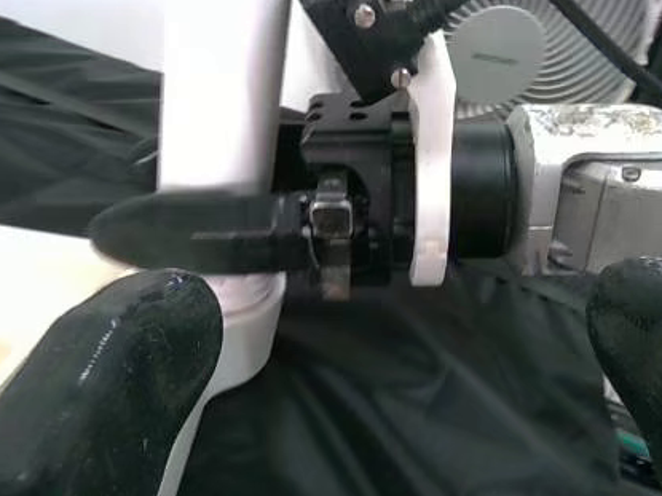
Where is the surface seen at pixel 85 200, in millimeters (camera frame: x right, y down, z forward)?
(-124, -25, 330)

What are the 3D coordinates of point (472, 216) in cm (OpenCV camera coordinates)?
(4.5, -1.0, 20.2)

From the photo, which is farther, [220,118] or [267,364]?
[267,364]

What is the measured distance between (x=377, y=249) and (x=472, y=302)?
12.8 centimetres

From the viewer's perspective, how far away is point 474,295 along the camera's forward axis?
0.319m

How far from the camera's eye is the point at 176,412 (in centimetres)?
8.9

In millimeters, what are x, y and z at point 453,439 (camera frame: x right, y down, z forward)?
(46, 70, 237)

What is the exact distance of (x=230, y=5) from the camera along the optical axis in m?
0.176

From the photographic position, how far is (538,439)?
0.809 ft

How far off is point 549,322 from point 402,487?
0.135m

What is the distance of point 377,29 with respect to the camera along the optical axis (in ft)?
0.539

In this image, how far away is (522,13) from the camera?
0.437 meters

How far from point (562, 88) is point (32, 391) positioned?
0.484 meters

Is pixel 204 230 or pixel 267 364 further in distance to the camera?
pixel 267 364

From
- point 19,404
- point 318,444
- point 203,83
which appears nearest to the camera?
point 19,404

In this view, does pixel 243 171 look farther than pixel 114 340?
Yes

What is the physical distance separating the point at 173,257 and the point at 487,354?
0.152 metres

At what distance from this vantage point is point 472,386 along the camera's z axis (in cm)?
26.4

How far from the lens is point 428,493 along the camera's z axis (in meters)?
0.215

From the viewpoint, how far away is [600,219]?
197 millimetres

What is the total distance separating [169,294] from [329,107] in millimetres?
124

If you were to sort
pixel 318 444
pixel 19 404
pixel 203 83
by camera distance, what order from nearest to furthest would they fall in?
pixel 19 404
pixel 203 83
pixel 318 444

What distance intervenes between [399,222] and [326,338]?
9.1cm
